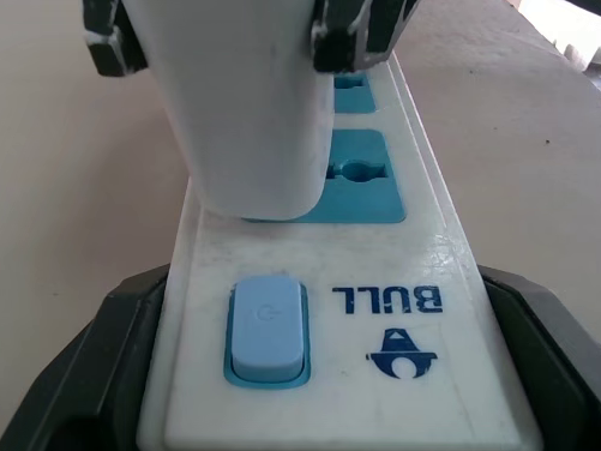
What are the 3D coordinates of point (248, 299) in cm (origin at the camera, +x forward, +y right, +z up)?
(7.8, -0.9, -1.2)

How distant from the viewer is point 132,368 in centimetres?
6.7

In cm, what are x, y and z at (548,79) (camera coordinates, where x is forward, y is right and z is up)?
(21.7, 10.9, 6.4)

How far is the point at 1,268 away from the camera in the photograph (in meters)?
0.12

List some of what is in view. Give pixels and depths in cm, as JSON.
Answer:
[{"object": "power strip", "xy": [367, 314], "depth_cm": 7.6}]

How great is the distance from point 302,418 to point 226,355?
0.01 m

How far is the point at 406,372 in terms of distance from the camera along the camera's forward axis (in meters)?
0.07

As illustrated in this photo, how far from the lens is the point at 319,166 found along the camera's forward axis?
0.09m

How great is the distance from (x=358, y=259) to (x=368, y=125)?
0.05 meters

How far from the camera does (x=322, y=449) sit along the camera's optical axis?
6.4 centimetres

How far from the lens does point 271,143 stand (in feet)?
0.25

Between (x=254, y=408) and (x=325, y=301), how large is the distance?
2.1 cm

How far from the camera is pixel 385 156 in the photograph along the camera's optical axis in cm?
10.9

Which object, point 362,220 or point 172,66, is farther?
point 362,220

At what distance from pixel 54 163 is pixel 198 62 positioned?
121 mm

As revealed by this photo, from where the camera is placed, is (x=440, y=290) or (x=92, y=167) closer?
(x=440, y=290)

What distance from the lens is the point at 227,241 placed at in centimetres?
9.2

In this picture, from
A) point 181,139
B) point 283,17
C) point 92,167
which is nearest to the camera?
point 283,17
